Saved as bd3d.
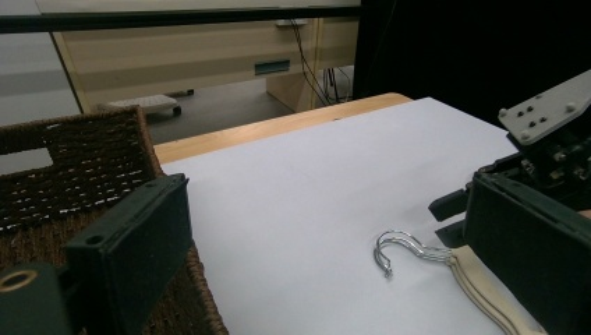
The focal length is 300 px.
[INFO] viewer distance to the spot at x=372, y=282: 300 millimeters
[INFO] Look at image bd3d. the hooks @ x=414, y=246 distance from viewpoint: 338 millimeters
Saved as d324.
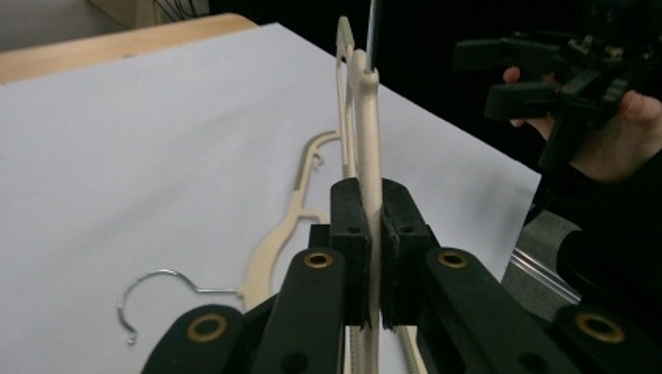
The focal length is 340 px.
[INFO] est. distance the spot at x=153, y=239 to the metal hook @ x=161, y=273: 32 millimeters
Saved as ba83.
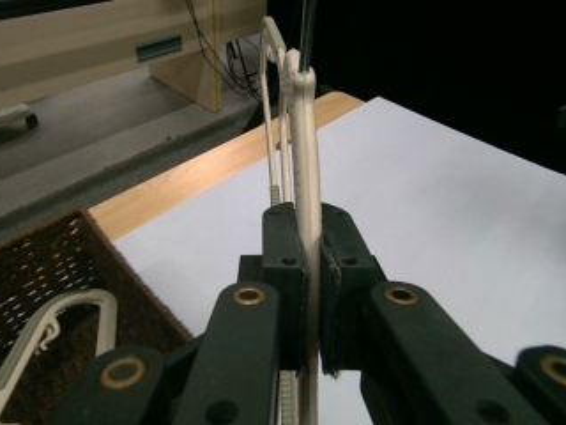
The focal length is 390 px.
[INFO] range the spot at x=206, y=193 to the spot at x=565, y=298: 453 millimeters
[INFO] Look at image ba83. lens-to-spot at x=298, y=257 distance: 83 millimeters
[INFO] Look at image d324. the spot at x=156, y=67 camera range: 420 millimeters
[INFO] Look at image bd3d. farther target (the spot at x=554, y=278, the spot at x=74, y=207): The spot at x=74, y=207
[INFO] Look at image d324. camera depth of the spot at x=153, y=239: 265 millimeters
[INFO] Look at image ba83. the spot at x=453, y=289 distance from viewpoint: 446 millimeters
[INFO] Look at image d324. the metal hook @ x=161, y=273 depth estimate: 248 millimeters
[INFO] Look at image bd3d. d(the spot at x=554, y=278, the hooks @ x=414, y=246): 289 millimeters
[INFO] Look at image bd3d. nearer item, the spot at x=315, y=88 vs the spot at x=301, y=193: The spot at x=301, y=193
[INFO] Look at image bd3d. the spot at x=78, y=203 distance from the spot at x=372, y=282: 337 millimeters
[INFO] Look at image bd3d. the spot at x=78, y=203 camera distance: 344 millimeters
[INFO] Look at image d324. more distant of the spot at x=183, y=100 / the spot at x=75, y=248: The spot at x=183, y=100
